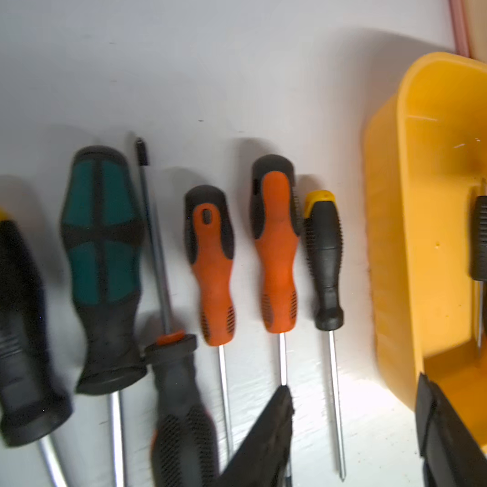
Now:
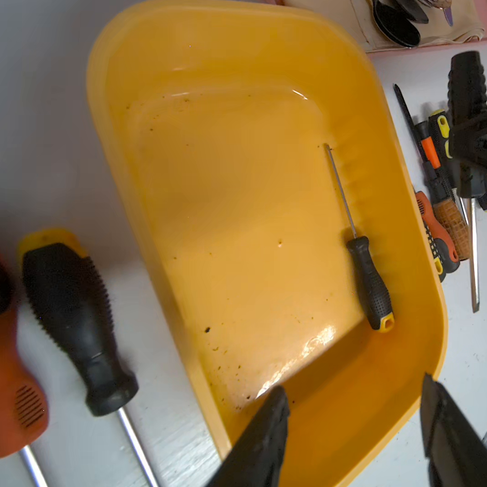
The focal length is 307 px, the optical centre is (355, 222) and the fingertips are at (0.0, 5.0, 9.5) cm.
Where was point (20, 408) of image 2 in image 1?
[291, 304]
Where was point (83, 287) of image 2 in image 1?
[336, 235]
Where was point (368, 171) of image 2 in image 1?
out of view
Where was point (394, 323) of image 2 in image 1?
out of view
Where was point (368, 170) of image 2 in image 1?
out of view
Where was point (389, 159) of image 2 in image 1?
out of view
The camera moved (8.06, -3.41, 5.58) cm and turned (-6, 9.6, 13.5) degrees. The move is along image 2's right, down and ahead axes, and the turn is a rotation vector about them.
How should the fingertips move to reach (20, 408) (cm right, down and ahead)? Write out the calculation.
Same point in image 1: (291, 304)
Lens distortion: small
Without the rotation = (291, 304) rotated by (6, -9.6, -13.5) degrees = (256, 292)
Disparity in x = 256 - 20 = 236 px
Pixels from centre = 256 - 355 = -99 px
Depth = (focal length × move right - pixels from centre × move ahead) / disparity = (307 × 8.06 - (-99) × 5.58) / 236 = (2474.42 - (-552.42)) / 236 = 3026.84 / 236 = 12.8 cm
Right of the camera ≈ -14.0 cm
Down from the camera ≈ 7.3 cm
Offset = (right, down, depth) - fingertips = (-14.0, 7.3, 12.8) - (0.0, 5.0, 9.5) = (-14.0, 2.3, 3.3) cm
Between the fingers? no
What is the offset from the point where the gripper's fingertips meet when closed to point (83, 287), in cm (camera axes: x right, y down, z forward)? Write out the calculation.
Same point in image 1: (336, 235)
Lens distortion: small
Without the rotation = (336, 235) rotated by (6, -9.6, -13.5) degrees = (284, 213)
Disparity in x = 284 - 83 = 201 px
Pixels from centre = 284 - 355 = -71 px
Depth = (focal length × move right - pixels from centre × move ahead) / disparity = (307 × 8.06 - (-71) × 5.58) / 201 = (2474.42 - (-396.18)) / 201 = 2870.6 / 201 = 14.3 cm
Right of the camera ≈ -12.7 cm
Down from the camera ≈ 2.8 cm
Offset = (right, down, depth) - fingertips = (-12.7, 2.8, 14.3) - (0.0, 5.0, 9.5) = (-12.7, -2.2, 4.8) cm
Between the fingers? no
